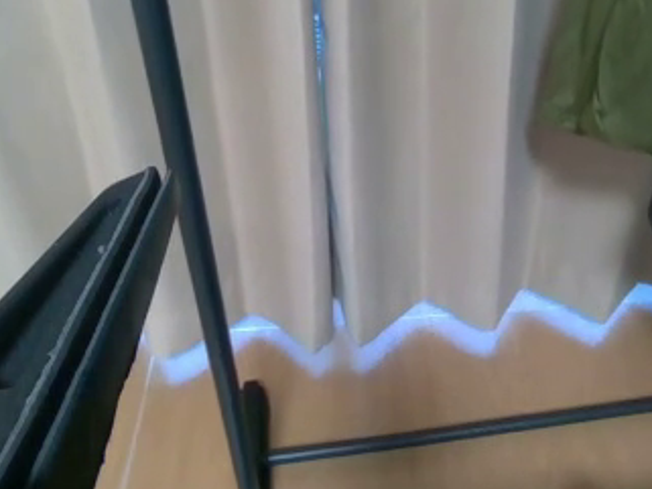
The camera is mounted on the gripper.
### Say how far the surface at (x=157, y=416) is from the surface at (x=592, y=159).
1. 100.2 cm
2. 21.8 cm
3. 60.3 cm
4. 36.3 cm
3

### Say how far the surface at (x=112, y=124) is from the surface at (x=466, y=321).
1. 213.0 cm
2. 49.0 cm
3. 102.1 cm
2

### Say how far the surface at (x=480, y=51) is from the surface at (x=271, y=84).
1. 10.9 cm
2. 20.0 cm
2

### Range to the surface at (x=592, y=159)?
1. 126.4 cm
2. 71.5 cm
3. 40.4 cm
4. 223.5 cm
2

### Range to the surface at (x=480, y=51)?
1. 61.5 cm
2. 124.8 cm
1

